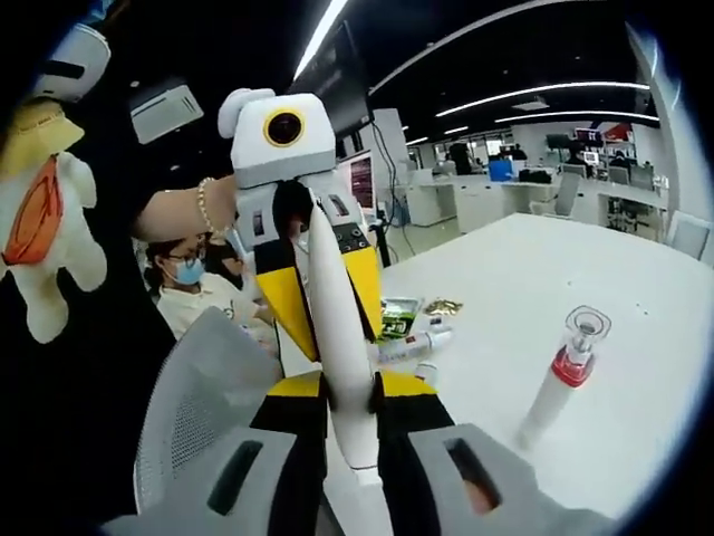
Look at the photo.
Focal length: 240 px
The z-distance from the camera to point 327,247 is 9.8 cm.
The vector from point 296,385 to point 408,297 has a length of 47.0 cm.
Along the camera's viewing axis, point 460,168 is 403.7 cm out.
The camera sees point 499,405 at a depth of 22.0 cm.
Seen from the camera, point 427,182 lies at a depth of 342.1 cm.
